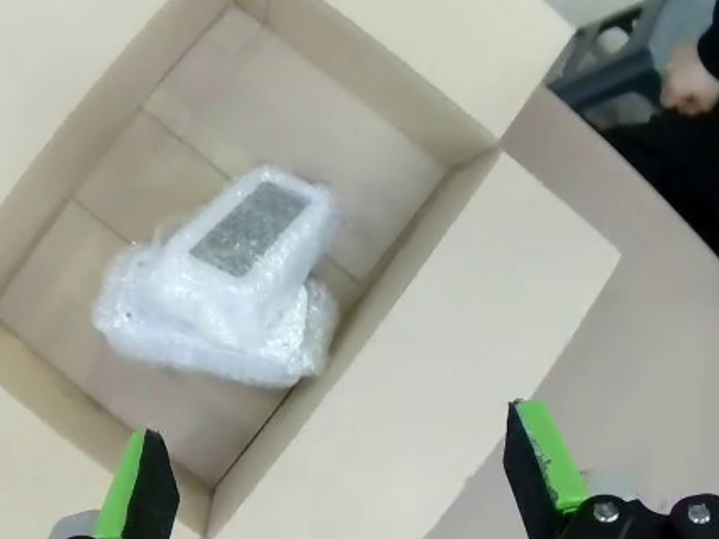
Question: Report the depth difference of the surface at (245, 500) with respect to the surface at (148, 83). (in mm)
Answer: -67 millimetres

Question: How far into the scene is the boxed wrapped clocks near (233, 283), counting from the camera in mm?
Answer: 361 millimetres

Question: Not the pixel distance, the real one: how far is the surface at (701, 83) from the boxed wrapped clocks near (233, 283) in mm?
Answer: 603 millimetres

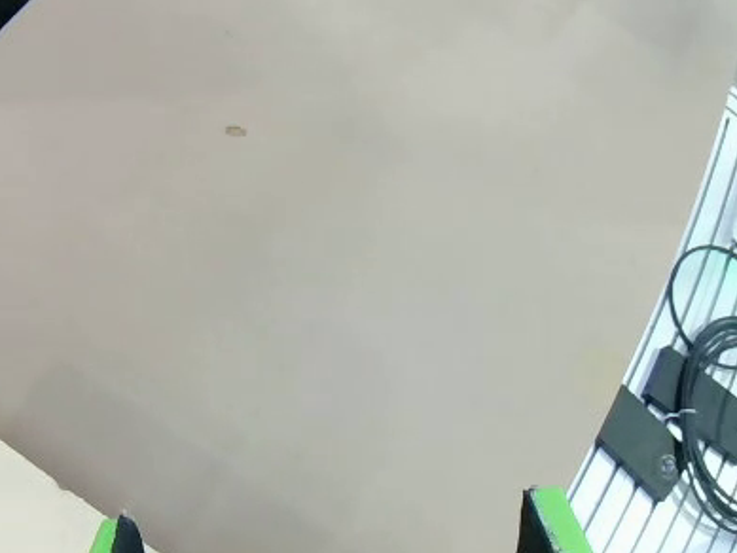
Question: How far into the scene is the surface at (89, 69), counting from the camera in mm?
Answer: 519 millimetres

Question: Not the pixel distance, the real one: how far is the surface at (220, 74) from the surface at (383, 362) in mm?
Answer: 265 millimetres

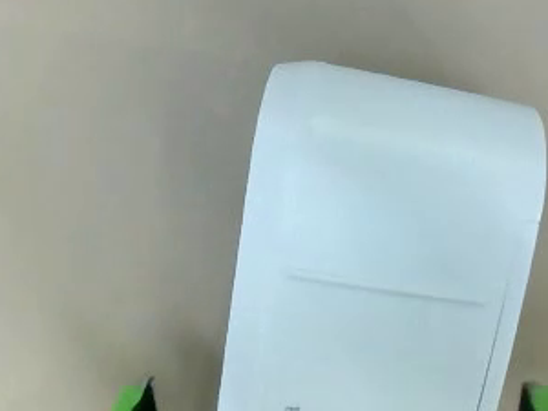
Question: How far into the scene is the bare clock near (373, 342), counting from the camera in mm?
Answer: 102 millimetres

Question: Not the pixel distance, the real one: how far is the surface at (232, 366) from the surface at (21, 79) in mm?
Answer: 115 millimetres

